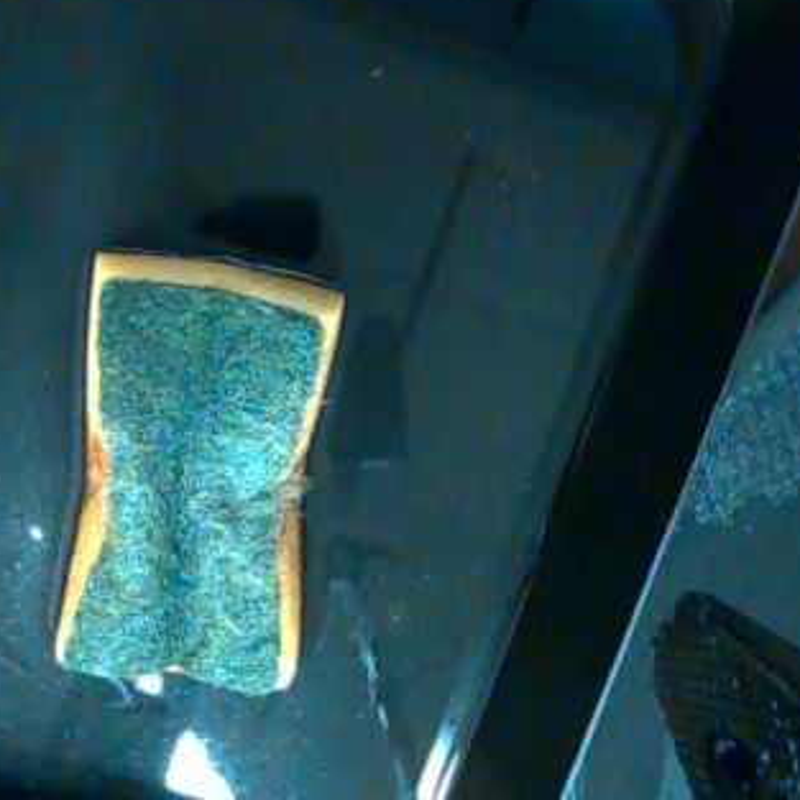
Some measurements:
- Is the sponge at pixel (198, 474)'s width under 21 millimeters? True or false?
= False.
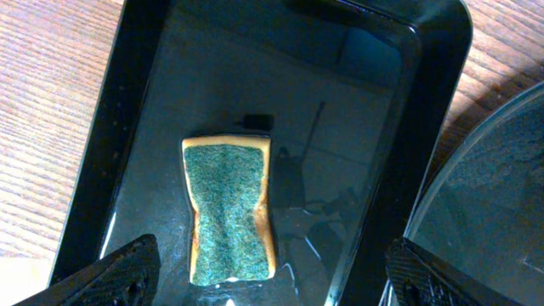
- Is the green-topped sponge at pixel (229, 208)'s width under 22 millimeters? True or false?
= False.
